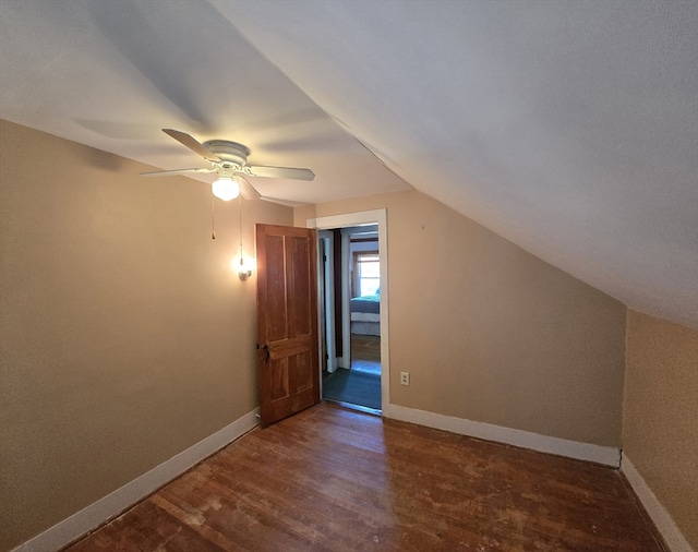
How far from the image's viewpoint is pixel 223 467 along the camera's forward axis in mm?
2311

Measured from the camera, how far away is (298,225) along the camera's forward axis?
3.49m

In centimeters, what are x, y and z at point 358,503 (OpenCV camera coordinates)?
(6, 151, 191)

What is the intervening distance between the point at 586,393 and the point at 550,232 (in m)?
1.77

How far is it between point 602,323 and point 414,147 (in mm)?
2171

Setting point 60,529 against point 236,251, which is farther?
point 236,251

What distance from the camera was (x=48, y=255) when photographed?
1.65m

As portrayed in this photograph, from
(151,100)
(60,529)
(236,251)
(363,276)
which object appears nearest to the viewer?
(151,100)

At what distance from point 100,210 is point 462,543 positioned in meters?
2.98

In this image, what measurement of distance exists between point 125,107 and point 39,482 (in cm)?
206

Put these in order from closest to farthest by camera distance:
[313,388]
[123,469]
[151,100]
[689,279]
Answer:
1. [689,279]
2. [151,100]
3. [123,469]
4. [313,388]

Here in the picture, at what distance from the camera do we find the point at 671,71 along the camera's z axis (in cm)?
32

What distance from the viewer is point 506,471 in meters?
2.17

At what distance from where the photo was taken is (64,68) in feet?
3.58

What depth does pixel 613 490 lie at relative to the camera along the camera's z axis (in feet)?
6.47

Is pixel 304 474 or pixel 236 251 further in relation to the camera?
pixel 236 251

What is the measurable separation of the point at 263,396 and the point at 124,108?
2493 mm

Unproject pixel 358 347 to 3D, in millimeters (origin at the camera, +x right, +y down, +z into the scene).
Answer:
(187, 1440, 5805)

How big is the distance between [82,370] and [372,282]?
703 cm

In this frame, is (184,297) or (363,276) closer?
(184,297)

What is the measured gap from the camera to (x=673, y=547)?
5.06ft

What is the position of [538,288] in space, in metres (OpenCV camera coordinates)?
(1.56, 0.10, 2.38)

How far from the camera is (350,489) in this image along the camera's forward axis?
203 cm
